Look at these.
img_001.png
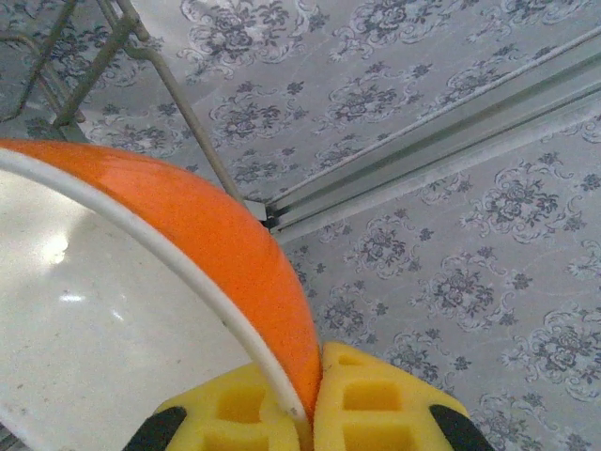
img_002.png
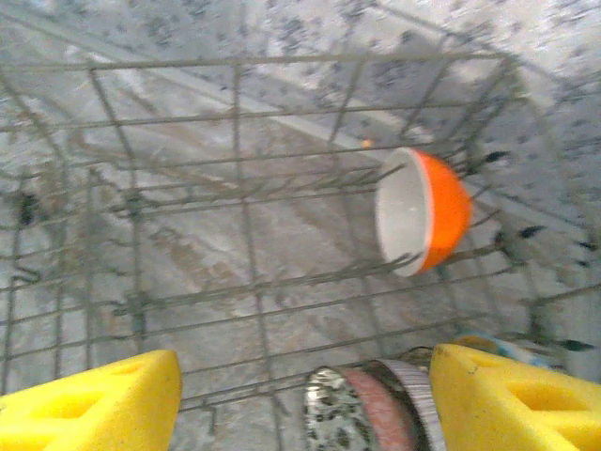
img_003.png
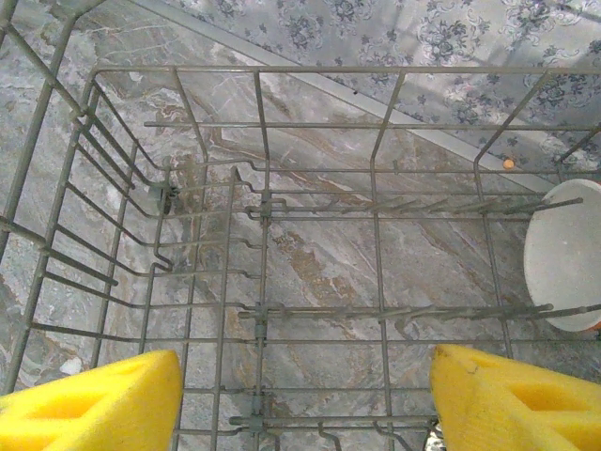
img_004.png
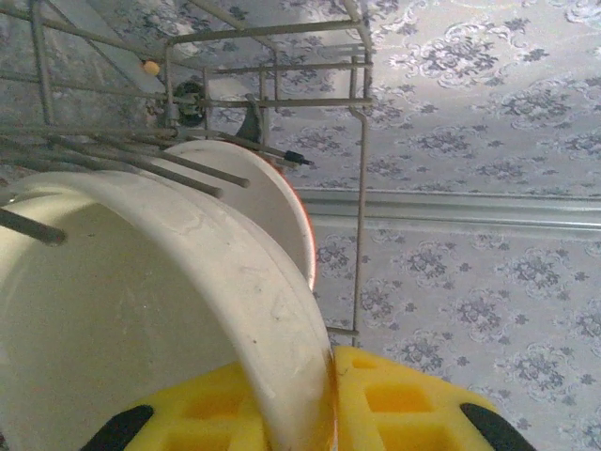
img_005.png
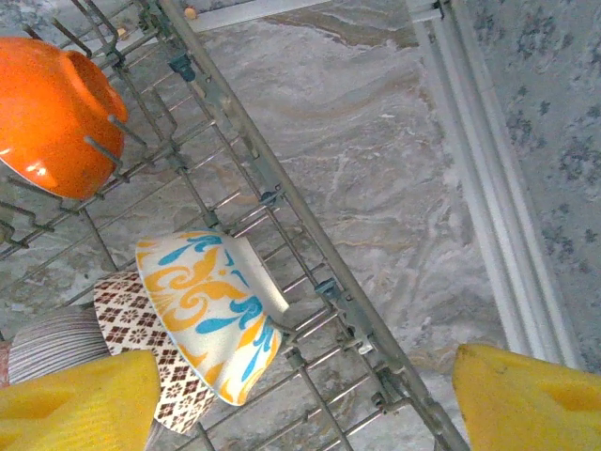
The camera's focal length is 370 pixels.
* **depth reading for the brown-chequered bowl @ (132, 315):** 7.1 inches
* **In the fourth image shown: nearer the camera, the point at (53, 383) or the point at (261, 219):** The point at (53, 383)
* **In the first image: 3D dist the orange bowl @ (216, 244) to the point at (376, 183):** 12.0 inches
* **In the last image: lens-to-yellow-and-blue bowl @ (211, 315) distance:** 7.1 inches
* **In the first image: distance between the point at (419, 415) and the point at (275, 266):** 1.5 inches
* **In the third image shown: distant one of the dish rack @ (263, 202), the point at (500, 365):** The dish rack @ (263, 202)
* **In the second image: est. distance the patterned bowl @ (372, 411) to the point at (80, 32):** 23.1 inches
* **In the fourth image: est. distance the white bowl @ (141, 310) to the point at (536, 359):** 18.2 inches
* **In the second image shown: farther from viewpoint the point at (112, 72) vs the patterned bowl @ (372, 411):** The point at (112, 72)
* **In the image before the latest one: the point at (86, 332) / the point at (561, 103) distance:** 13.6 inches
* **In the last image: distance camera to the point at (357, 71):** 13.7 inches
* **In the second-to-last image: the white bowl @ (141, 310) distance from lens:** 4.9 inches
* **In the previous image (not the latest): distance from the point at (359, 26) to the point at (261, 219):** 5.6 inches
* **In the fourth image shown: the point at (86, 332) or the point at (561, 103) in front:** The point at (86, 332)
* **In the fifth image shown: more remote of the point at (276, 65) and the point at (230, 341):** The point at (276, 65)
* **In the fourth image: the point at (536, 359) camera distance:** 16.7 inches
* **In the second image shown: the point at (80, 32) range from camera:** 19.7 inches
